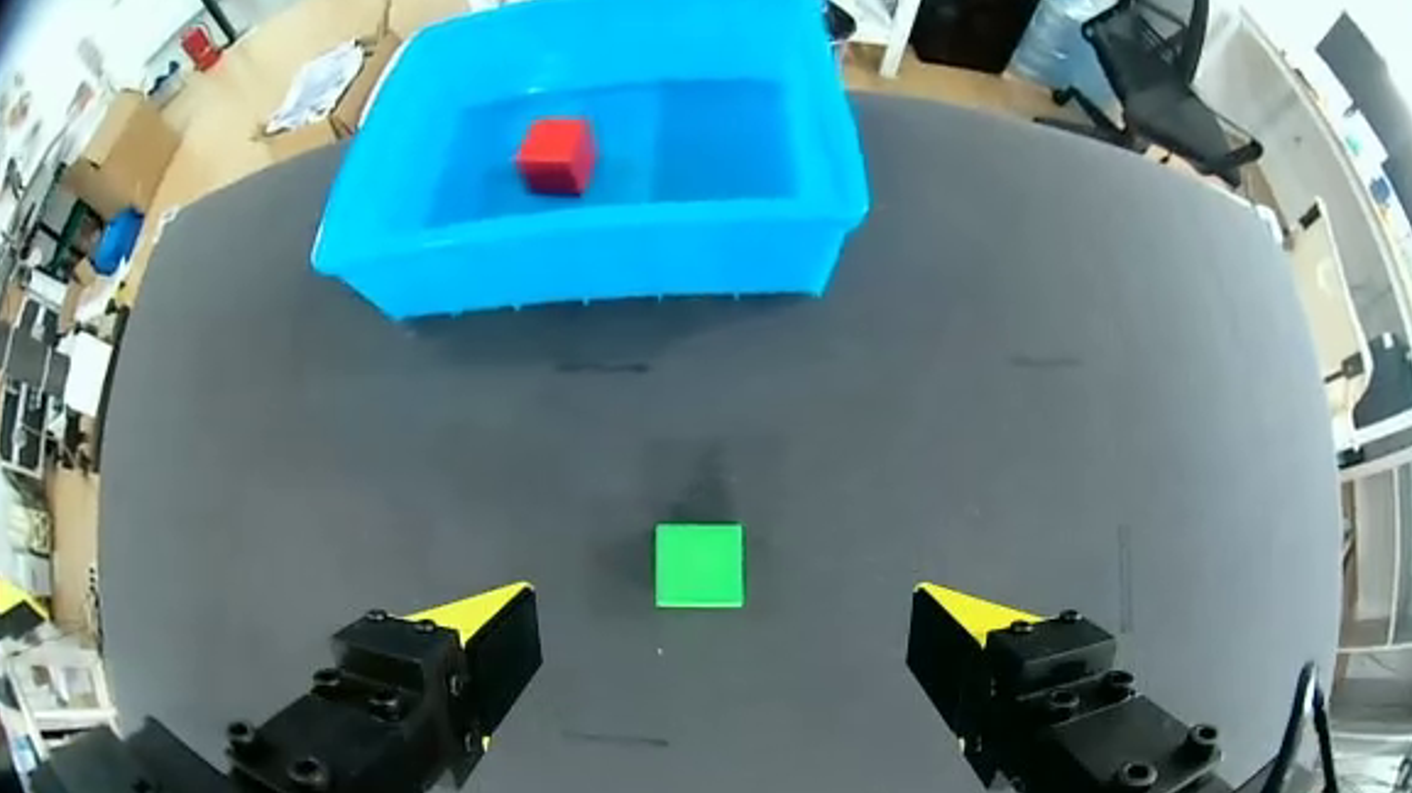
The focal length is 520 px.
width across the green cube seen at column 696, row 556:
2.9 cm
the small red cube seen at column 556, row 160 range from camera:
20.8 cm
